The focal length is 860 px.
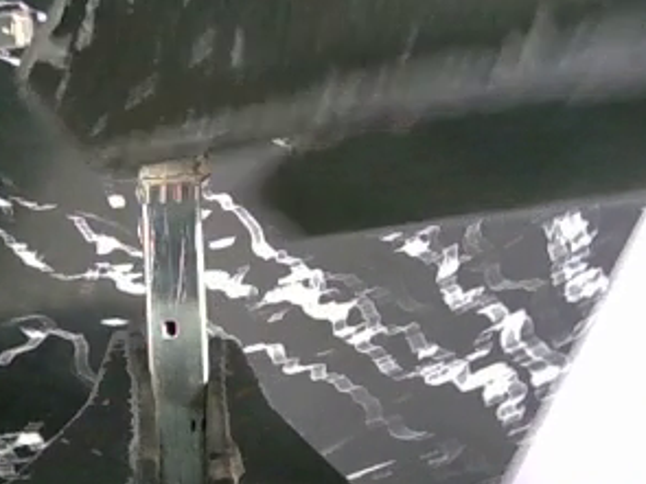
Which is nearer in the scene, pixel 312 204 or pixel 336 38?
pixel 336 38

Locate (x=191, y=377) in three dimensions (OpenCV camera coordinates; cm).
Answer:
(-1.8, 1.9, 11.8)

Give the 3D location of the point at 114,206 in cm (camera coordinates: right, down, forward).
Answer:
(-9.6, -1.6, 38.5)

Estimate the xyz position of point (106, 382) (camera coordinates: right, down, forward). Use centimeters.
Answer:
(-3.0, 1.9, 11.6)

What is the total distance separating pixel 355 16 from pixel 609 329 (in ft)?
2.267

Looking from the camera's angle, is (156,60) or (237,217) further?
(237,217)

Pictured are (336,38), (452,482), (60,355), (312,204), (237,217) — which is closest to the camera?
(336,38)

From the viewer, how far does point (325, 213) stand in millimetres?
135

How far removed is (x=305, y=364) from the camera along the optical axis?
0.504m

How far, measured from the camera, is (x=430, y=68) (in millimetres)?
63

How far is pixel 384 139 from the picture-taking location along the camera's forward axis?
13.4 centimetres

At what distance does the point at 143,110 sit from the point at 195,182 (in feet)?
0.166

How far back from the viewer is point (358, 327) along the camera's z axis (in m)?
0.526

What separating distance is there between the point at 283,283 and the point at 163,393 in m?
0.356

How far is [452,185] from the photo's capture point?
0.432ft

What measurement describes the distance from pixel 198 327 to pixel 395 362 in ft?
1.482

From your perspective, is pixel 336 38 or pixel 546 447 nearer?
pixel 336 38

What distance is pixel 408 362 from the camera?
0.571 metres

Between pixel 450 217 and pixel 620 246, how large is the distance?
630 mm

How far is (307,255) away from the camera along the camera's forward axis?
48.0cm

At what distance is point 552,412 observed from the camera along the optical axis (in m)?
0.709

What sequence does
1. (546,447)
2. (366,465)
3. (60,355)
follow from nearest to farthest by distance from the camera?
(60,355), (366,465), (546,447)

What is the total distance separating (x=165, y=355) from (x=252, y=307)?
345 mm
